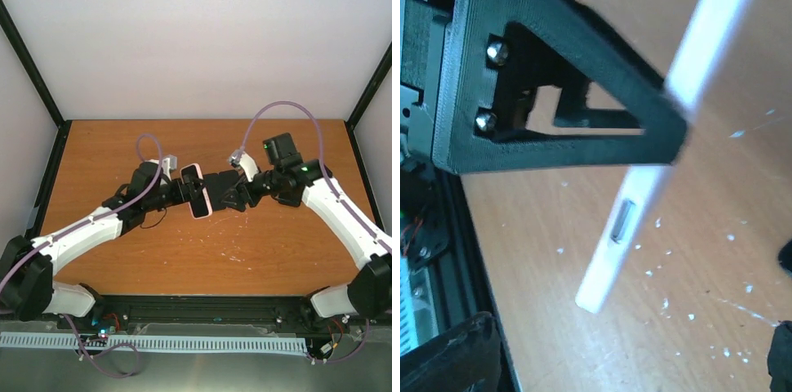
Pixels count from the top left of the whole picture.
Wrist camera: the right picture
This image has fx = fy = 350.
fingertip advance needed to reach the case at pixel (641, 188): 5 centimeters
